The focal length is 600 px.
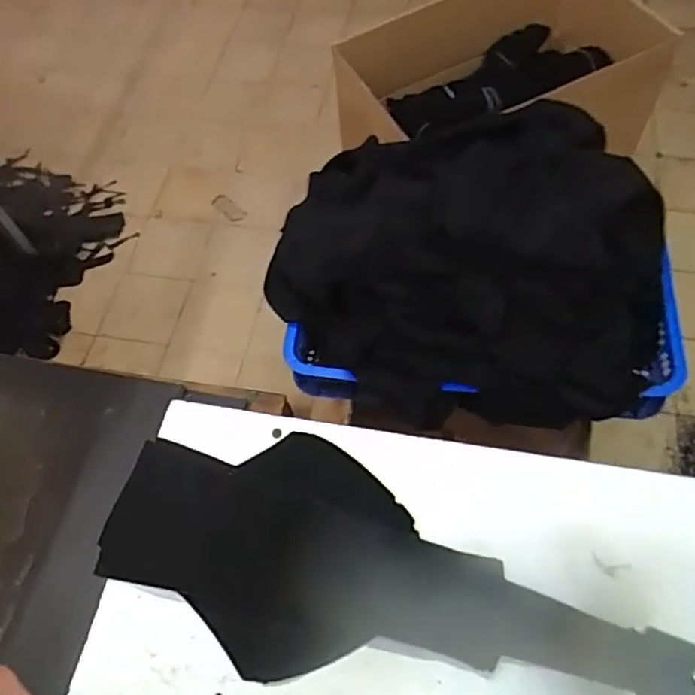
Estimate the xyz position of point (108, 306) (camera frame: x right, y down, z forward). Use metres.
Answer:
(-0.624, -0.107, 1.579)

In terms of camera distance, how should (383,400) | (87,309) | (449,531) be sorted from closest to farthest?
(449,531) < (383,400) < (87,309)

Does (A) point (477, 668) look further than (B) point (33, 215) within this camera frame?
No

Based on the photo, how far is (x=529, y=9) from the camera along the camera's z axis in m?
1.40

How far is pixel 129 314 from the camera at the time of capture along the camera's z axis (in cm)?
156.3

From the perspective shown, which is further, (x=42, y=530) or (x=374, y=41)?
(x=374, y=41)

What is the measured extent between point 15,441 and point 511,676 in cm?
114.6

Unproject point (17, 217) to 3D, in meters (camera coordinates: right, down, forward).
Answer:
(-0.921, -0.362, 1.687)

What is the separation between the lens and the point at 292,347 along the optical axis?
0.98 meters

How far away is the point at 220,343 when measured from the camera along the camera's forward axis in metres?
1.48

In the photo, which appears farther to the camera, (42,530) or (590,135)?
(42,530)

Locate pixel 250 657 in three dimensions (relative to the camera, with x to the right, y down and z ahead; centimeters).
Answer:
(-7.9, 25.3, 49.2)

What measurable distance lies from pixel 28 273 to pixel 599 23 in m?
1.58

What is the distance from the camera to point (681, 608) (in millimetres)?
494

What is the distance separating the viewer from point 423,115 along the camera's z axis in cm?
141.9

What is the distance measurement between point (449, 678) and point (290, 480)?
8.20 inches

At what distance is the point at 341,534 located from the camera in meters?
0.53

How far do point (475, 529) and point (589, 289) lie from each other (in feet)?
1.41

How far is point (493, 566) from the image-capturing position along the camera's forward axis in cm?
51.5

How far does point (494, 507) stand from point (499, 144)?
52.9cm

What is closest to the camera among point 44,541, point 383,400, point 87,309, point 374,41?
point 383,400

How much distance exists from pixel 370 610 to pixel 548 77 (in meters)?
1.30

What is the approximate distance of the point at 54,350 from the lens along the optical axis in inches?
59.97
